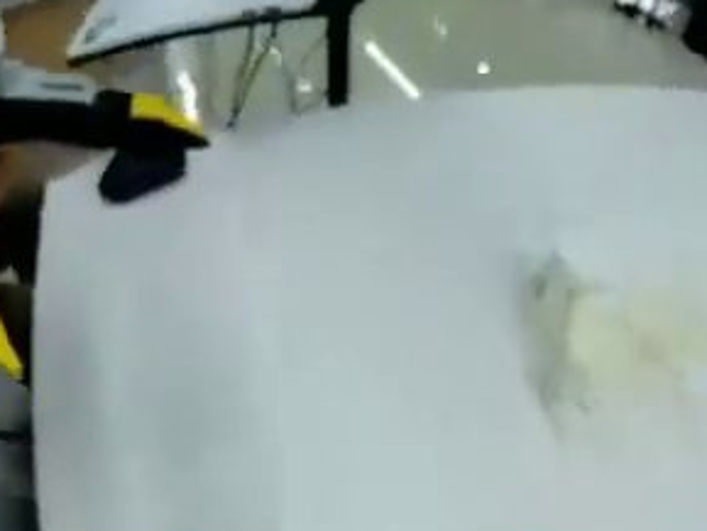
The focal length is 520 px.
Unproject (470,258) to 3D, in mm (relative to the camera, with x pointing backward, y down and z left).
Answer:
(-461, -8, -106)

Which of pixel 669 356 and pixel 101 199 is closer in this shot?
pixel 669 356

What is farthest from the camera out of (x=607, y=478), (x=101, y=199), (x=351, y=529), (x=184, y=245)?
(x=101, y=199)

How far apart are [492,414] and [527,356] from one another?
0.064 m

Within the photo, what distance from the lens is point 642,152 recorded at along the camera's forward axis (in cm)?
62.5

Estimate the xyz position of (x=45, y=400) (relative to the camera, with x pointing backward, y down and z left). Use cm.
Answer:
(-33.9, 9.7, 23.8)

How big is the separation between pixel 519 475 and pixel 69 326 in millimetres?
373

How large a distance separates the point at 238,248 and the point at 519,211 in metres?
0.280

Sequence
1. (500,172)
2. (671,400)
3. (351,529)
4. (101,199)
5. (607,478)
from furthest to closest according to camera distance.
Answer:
(500,172) → (101,199) → (671,400) → (607,478) → (351,529)

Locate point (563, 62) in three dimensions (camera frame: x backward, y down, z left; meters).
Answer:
(-2.923, -1.319, -1.314)

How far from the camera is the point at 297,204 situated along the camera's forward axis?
19.67 inches

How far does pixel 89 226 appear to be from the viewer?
18.73 inches

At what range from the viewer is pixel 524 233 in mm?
488

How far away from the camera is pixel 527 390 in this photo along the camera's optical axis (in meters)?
0.368

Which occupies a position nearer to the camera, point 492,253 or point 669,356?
point 669,356

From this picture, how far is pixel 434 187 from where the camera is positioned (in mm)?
528

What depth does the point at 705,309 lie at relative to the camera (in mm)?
436

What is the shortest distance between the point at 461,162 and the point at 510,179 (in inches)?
2.25

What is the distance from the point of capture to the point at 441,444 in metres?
0.335

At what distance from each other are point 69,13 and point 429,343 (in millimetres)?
1687

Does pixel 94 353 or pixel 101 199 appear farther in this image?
pixel 101 199

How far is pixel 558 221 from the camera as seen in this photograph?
0.505m

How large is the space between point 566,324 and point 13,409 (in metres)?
0.407
